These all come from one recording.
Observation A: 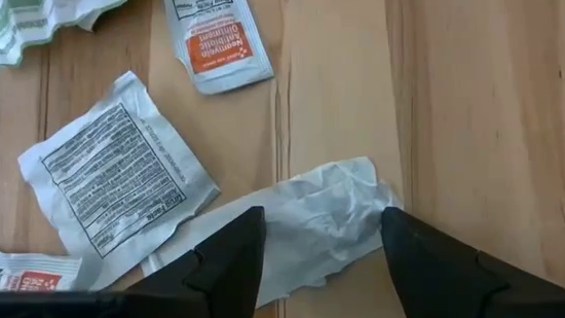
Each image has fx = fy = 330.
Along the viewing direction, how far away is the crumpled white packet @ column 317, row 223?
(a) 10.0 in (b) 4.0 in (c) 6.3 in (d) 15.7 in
(b)
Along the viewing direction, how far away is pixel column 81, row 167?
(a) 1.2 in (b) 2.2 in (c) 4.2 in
(c)
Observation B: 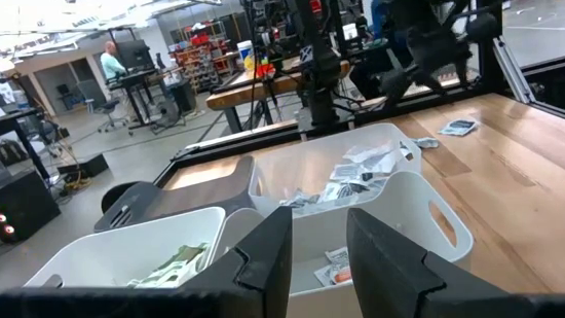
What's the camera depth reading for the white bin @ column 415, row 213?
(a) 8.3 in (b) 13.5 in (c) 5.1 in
(b)
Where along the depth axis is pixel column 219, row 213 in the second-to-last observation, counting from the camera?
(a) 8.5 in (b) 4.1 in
(b)
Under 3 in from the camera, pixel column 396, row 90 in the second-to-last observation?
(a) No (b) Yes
(a)
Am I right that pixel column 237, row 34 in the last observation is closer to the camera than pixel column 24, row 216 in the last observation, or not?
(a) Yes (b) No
(b)
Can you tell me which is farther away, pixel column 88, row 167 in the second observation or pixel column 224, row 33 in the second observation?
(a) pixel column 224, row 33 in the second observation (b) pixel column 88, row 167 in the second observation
(a)
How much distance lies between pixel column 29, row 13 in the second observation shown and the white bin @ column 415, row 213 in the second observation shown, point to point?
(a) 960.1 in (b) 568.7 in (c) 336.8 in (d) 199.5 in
(d)
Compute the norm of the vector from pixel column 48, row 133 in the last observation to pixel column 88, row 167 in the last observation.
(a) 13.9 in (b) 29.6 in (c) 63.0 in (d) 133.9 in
(b)
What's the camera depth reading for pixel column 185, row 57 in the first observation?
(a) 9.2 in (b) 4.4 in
(b)
